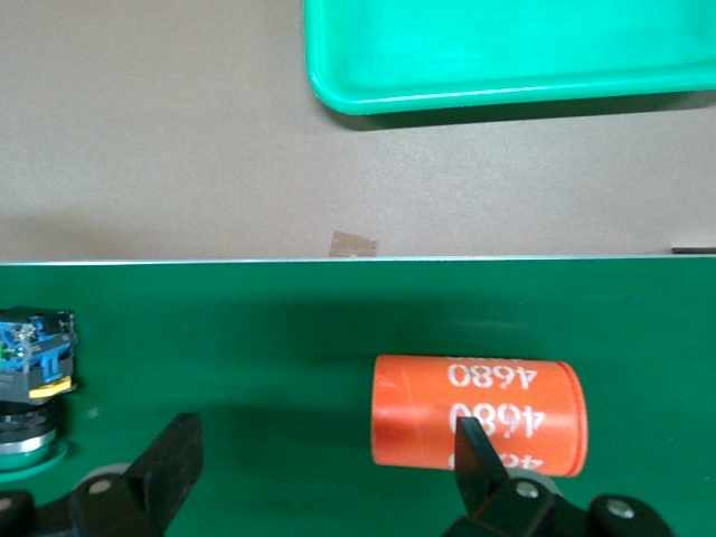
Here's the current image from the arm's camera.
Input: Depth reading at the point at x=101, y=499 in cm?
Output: 10.1 centimetres
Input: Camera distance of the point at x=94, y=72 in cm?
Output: 28.5 centimetres
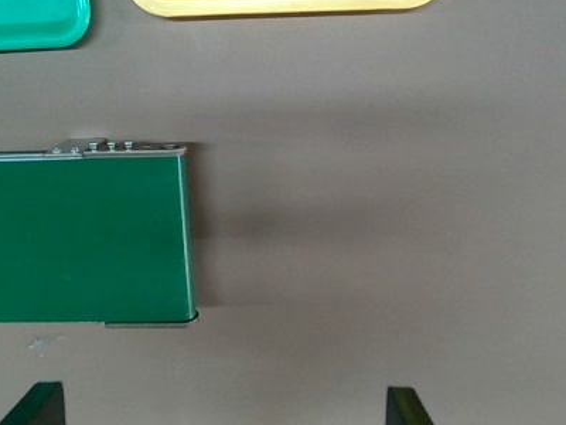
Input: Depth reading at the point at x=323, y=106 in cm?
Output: 49.0 centimetres
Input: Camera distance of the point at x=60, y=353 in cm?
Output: 57.9 centimetres
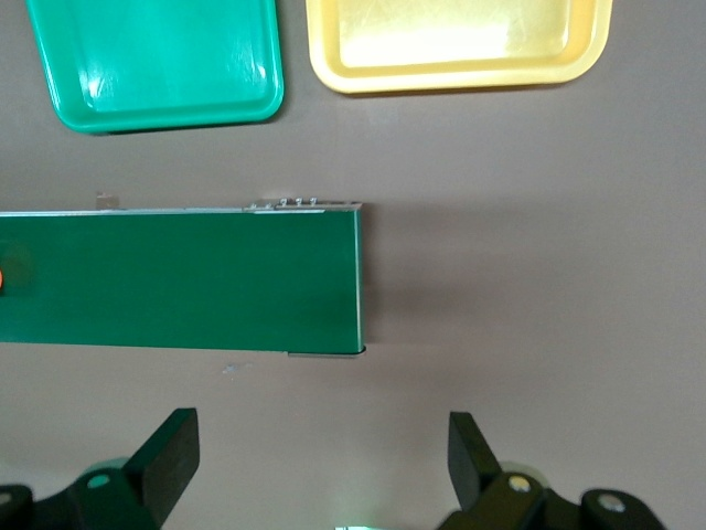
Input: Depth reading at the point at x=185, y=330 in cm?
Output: 46.0 centimetres
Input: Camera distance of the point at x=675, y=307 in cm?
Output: 45.9 centimetres
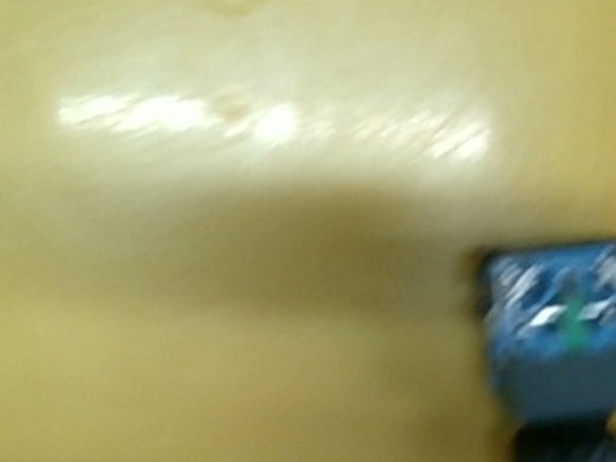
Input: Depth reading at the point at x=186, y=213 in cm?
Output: 20.4 centimetres
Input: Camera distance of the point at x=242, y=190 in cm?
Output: 20.4 centimetres
